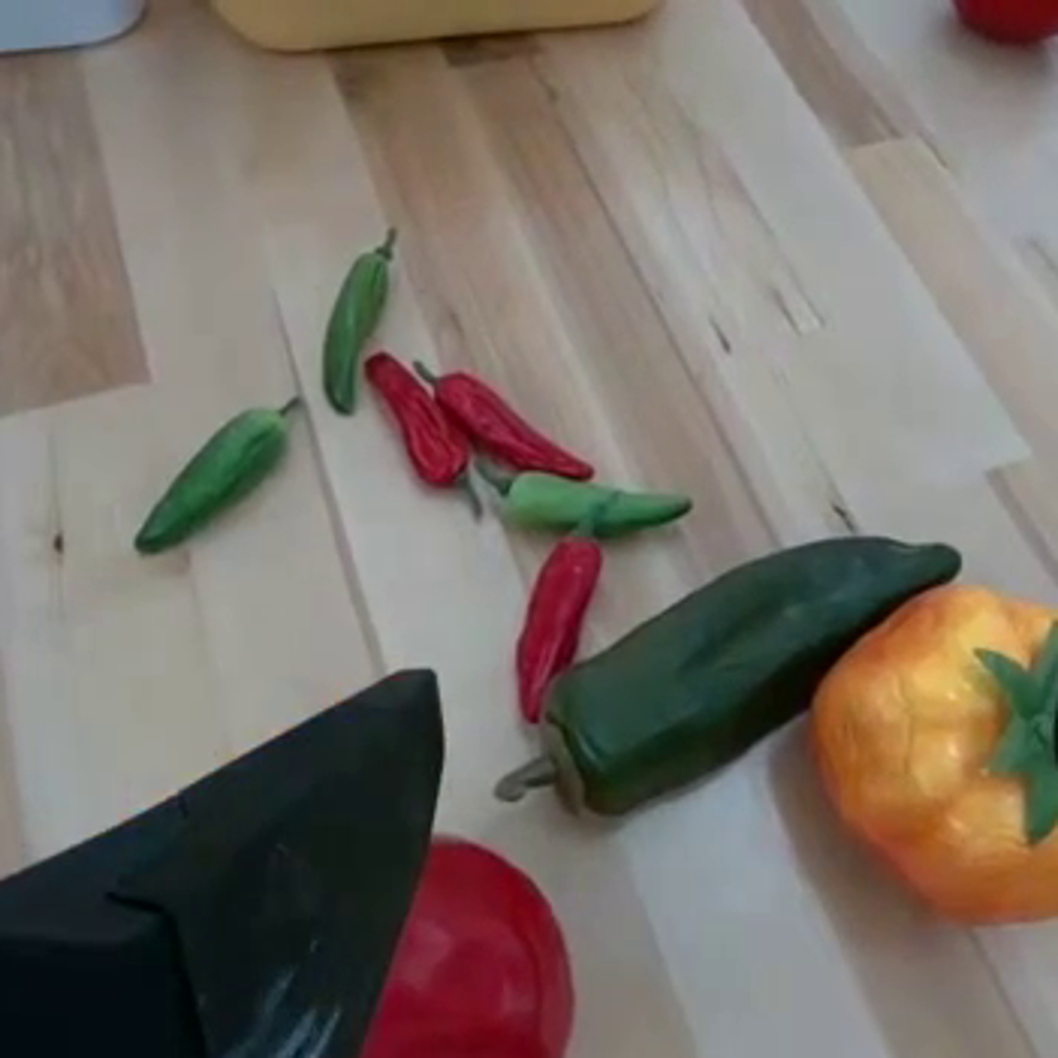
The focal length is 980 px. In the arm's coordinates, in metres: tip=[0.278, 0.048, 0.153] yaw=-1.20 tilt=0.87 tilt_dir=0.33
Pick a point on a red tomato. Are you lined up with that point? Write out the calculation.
Red tomato: at (477, 999)
Spot straight below the gripper: (670, 930)
Error right in the image ~ -0.042 m
Error up in the image ~ -0.021 m
Image right, in the arm's axes = (cos(yaw), sin(yaw)) = (cos(-1.20), sin(-1.20)) = (0.362, -0.932)
Image up, in the arm's axes = (-sin(yaw), cos(yaw)) = (0.932, 0.362)
Move = error right * image right + error up * image up = -0.042 * (0.362, -0.932) + (-0.021) * (0.932, 0.362) = (-0.035, 0.032) m
New position = tip + move = (0.278, 0.048) + (-0.035, 0.032) = (0.243, 0.080) m
Length of the move = sqrt((-0.035)**2 + 0.032**2) = 0.047 m
Lined up (within 0.02 m)? 0.047 >= 0.02, so no
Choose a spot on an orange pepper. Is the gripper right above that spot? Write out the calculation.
Orange pepper: at (932, 755)
Spot straight below the gripper: (670, 930)
Error right in the image ~ 0.055 m
Error up in the image ~ 0.029 m
Image right, in the arm's axes = (cos(yaw), sin(yaw)) = (cos(-1.20), sin(-1.20)) = (0.362, -0.932)
Image up, in the arm's axes = (-sin(yaw), cos(yaw)) = (0.932, 0.362)
Move = error right * image right + error up * image up = 0.055 * (0.362, -0.932) + 0.029 * (0.932, 0.362) = (0.047, -0.041) m
New position = tip + move = (0.278, 0.048) + (0.047, -0.041) = (0.325, 0.007) m
Length of the move = sqrt(0.047**2 + (-0.041)**2) = 0.062 m
Lined up (within 0.02 m)? 0.062 >= 0.02, so no
